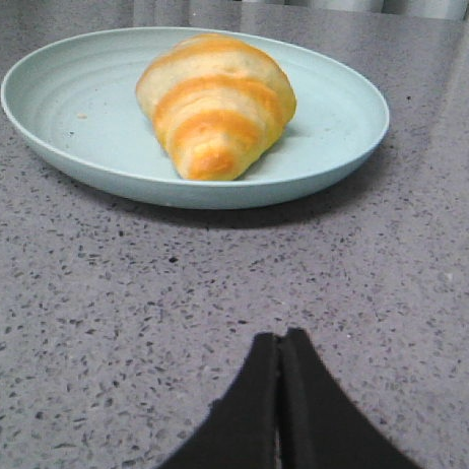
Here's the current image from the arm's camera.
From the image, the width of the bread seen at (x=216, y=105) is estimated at 2.9 in.
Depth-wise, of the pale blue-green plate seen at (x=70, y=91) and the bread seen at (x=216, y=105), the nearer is the bread.
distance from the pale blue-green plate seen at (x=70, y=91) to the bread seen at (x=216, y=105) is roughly 4.5 in
